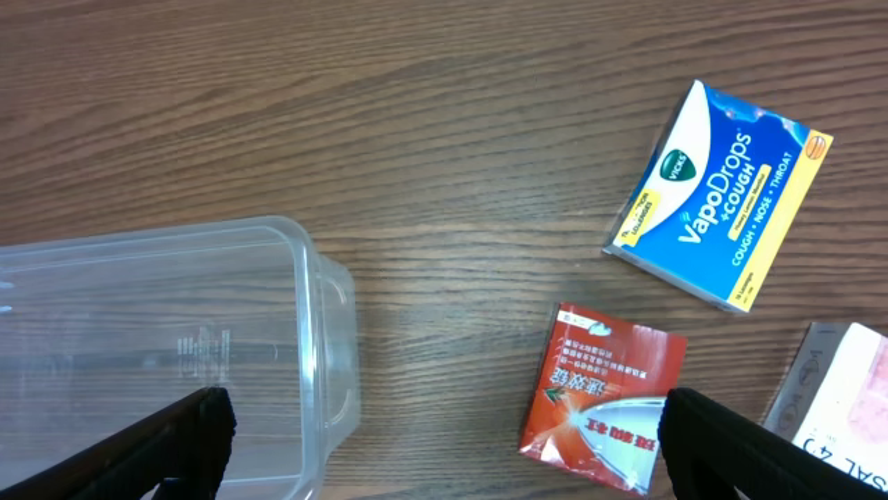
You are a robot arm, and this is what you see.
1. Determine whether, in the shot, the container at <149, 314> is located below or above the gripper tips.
Above
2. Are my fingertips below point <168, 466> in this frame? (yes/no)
No
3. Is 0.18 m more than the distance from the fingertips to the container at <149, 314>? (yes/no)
No
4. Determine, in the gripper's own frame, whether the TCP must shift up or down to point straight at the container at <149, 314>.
Down
